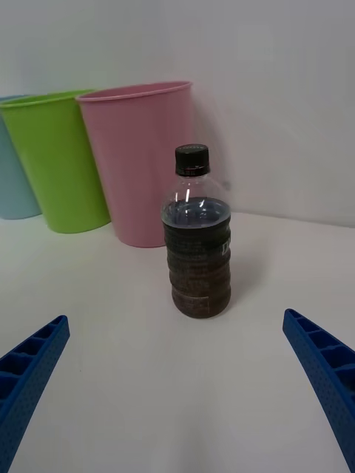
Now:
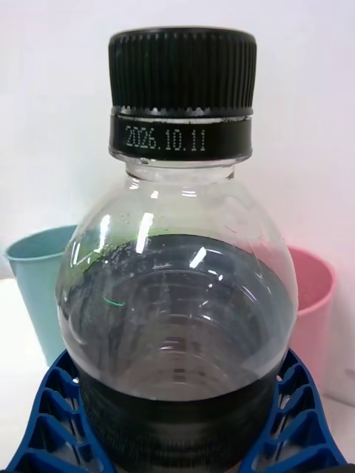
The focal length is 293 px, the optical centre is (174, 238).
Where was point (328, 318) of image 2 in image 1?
[181, 106]
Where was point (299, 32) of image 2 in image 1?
out of view
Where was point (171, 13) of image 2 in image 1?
out of view
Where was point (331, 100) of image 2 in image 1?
out of view
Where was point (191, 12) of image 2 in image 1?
out of view
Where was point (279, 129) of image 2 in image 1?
out of view
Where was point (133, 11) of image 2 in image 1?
out of view
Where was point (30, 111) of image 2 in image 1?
out of view
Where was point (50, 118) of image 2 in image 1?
out of view
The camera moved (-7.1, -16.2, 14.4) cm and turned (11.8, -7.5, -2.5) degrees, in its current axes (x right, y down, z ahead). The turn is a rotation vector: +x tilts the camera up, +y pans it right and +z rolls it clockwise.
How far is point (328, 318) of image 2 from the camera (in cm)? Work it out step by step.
In image 1: (181, 106)
Lens distortion: small
With the camera's turn undone = (181, 106) rotated by (-11.8, 7.5, 2.5) degrees = (222, 173)
Parallax in y = 173 - 318 = -145 px
Pixels from centre = 173 - 238 = -65 px
Depth = (focal length * move down - pixels from centre * move ahead) / parallax = (293 * (-16.2) - (-65) * 14.4) / (-145) = (-4746.6 - (-936)) / (-145) = -3810.6 / (-145) = 26.3 cm
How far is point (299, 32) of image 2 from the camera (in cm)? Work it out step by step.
In image 1: out of view, so can't triangulate
Estimated depth: about 28.8 cm
